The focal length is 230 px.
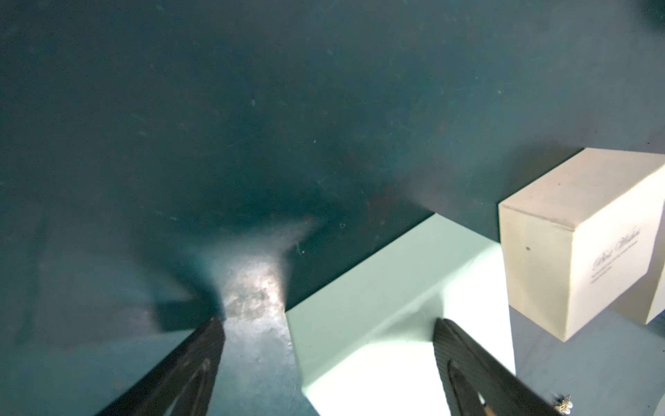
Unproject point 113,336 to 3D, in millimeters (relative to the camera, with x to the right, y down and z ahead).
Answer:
(-81, 47, 86)

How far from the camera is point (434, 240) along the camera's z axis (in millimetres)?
108

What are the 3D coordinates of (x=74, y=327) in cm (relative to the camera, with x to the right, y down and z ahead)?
(-8.9, 4.1, 8.1)

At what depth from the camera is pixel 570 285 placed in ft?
0.40

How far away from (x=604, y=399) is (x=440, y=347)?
1.496 ft

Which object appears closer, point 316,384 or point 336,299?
point 316,384

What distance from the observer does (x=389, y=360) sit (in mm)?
87

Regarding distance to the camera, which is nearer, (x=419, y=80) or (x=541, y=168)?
(x=419, y=80)

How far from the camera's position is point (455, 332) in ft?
0.27

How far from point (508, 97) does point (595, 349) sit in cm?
32.1

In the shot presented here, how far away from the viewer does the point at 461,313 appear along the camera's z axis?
95mm

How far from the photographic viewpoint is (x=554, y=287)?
5.12 inches

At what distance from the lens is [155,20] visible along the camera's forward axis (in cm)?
6.6

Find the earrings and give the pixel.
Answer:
[562,405]

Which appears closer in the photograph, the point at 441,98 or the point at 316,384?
the point at 316,384

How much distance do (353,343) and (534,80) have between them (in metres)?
0.15

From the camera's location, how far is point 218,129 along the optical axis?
0.08 m

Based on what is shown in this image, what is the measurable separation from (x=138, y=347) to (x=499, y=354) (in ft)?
0.52
